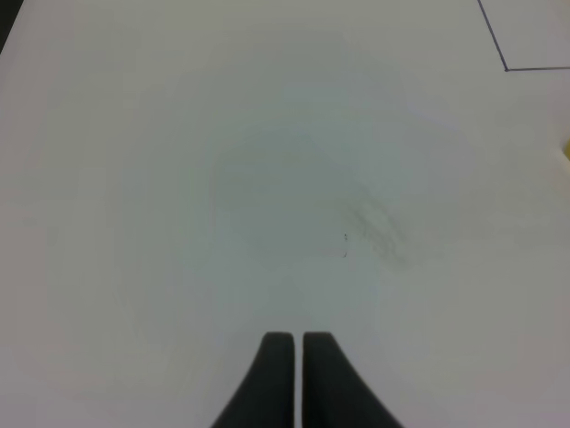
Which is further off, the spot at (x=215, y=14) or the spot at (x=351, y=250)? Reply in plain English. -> The spot at (x=215, y=14) is more distant.
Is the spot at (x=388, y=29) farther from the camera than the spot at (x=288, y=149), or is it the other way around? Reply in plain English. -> It's the spot at (x=388, y=29).
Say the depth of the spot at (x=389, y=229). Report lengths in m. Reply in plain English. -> 0.417 m.
